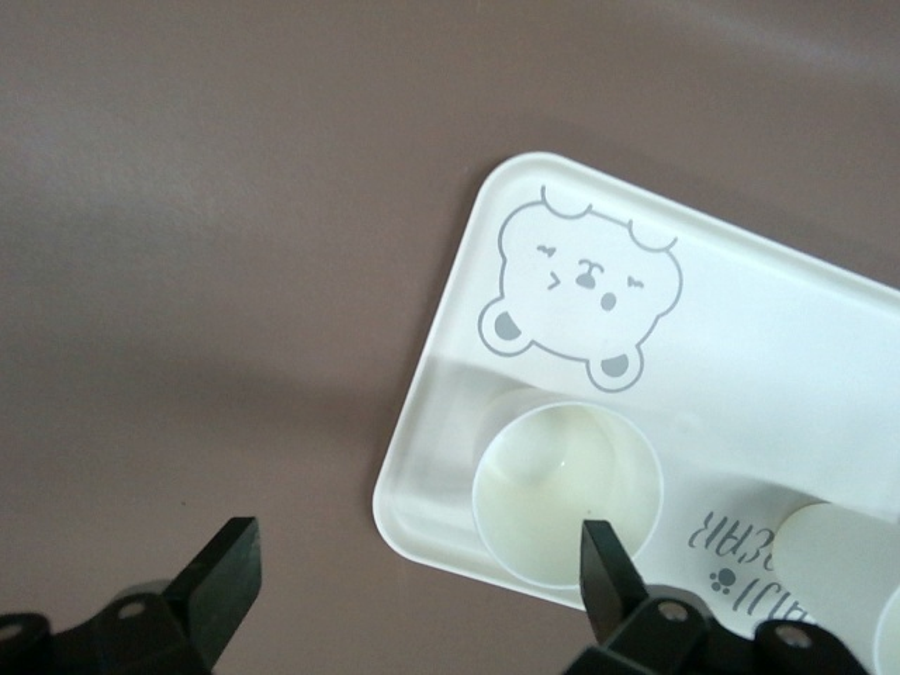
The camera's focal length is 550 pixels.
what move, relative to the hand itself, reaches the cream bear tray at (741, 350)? The cream bear tray is 17 cm to the right, 5 cm up and 14 cm forward.
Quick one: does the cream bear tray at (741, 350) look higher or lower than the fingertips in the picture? The cream bear tray at (741, 350) is higher in the picture.
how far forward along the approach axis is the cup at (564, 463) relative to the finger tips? 13 cm more.
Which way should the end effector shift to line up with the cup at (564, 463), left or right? Right for the cup at (564, 463).
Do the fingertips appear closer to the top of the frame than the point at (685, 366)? No.
